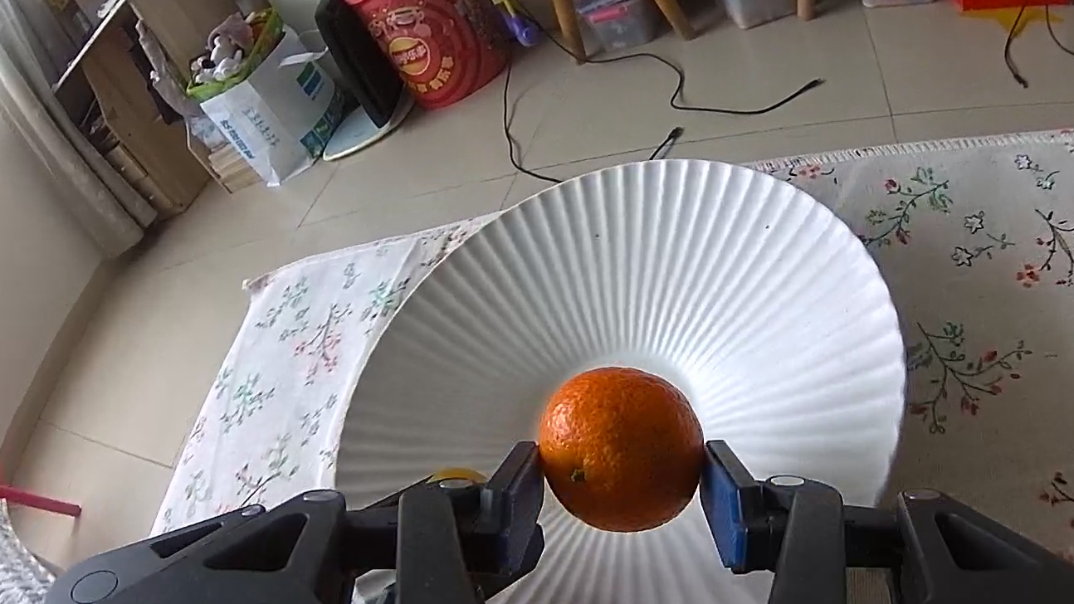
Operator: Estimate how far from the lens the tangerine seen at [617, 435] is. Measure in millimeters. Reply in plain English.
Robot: That's 124 mm.
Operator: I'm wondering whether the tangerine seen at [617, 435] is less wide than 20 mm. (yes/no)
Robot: no
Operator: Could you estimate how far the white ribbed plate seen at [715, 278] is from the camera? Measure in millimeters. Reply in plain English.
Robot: About 228 mm.
